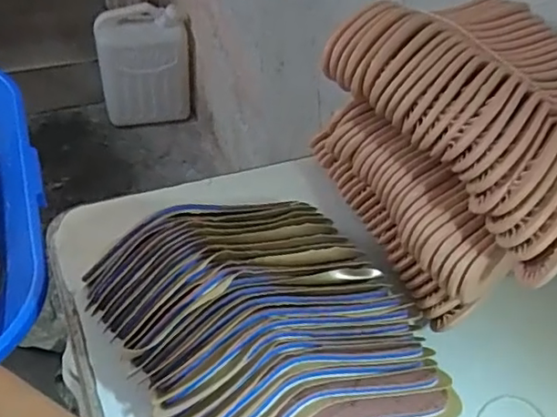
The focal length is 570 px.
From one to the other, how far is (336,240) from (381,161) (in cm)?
8.2

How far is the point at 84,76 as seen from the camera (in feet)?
6.02

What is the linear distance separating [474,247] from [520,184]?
6.9 cm

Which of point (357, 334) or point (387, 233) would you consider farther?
point (387, 233)

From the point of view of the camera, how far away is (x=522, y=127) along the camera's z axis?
1.363 feet

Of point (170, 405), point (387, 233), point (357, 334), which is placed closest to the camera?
point (170, 405)

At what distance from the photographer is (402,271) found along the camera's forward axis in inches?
21.07

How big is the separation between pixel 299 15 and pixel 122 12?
74.0 cm

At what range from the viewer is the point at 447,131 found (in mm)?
438

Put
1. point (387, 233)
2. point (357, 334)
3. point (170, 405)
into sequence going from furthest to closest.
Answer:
point (387, 233) → point (357, 334) → point (170, 405)

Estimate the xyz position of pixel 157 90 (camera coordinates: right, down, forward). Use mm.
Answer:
(-372, -350, 1782)

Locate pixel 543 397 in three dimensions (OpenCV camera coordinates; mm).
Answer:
(237, 171, 497)

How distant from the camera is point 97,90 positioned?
6.095 ft

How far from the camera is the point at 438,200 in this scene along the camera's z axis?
1.557ft

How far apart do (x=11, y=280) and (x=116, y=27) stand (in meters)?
1.16

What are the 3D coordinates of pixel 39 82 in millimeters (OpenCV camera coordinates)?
(-770, -395, 1877)

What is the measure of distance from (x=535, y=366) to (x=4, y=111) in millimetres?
713

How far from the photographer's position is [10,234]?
68.2 cm

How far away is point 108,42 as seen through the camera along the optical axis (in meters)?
1.71

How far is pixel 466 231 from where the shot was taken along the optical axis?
457 millimetres
